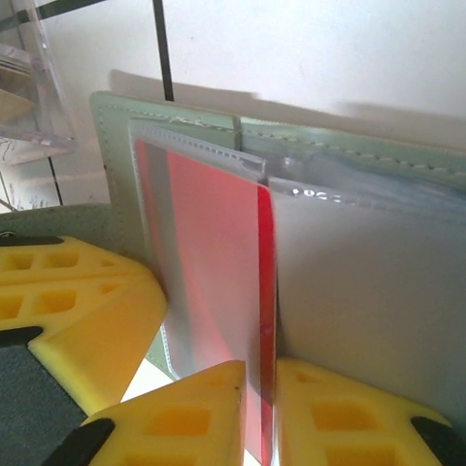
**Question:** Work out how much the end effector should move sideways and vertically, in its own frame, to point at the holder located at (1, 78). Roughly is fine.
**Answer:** left by 0.09 meters, up by 0.06 meters

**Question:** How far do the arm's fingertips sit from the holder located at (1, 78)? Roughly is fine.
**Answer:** 0.14 meters

